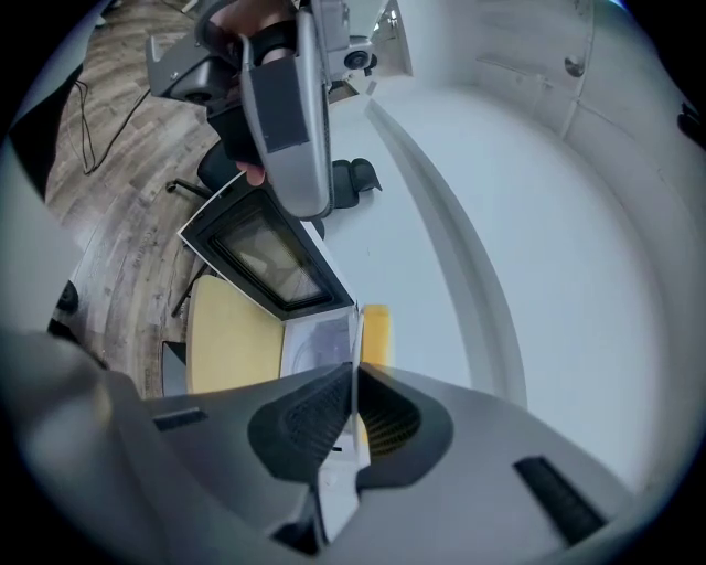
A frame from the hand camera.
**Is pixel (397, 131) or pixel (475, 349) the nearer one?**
pixel (475, 349)

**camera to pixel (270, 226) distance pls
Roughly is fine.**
approx. 25 cm

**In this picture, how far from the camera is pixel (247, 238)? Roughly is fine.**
approx. 27 cm

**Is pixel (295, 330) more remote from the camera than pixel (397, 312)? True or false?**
false

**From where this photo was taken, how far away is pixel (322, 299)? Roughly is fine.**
approx. 42 cm

